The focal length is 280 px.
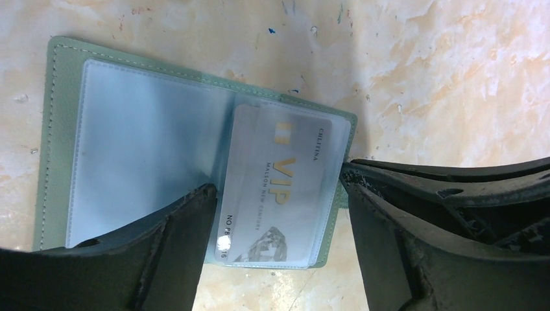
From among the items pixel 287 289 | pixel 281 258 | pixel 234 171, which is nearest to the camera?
pixel 234 171

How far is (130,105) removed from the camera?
0.128 meters

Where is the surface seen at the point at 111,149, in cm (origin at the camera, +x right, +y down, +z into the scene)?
(-7.8, -0.3, 13.0)

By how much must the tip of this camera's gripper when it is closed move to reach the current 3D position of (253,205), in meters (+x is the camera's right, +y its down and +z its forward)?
(-0.015, 0.008, 0.006)

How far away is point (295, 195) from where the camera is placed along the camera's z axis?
0.539 ft

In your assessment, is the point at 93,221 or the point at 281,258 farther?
the point at 281,258

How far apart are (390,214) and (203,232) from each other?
0.280 feet

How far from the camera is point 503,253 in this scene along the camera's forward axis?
6.3 cm

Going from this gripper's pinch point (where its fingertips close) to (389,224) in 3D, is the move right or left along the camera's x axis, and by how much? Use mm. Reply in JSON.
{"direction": "right", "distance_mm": 38}

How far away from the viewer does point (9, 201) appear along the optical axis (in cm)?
12.0

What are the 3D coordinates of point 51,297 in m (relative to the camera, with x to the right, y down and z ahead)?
(-0.041, 0.026, 0.050)

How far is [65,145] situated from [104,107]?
0.024 metres

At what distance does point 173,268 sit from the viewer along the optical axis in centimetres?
9.7

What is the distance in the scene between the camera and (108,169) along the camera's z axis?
0.430 feet

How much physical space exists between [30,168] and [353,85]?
0.172m

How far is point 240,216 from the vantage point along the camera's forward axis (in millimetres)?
154

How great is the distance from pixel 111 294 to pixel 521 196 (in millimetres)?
113

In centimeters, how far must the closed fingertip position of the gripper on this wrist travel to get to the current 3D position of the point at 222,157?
3.6

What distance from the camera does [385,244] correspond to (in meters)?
0.099

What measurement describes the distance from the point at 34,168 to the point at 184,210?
7.2 centimetres

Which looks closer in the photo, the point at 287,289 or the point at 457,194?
the point at 457,194

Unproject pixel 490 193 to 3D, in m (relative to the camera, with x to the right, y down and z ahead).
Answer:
(0.069, 0.013, 0.091)

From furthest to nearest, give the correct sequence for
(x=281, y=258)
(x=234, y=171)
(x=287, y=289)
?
(x=287, y=289)
(x=281, y=258)
(x=234, y=171)

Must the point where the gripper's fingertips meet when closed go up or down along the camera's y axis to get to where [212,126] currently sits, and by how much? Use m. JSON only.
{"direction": "up", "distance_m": 0.035}

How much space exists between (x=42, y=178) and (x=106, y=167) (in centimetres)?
2.5

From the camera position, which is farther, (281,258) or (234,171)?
(281,258)

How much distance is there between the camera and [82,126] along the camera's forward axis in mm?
123
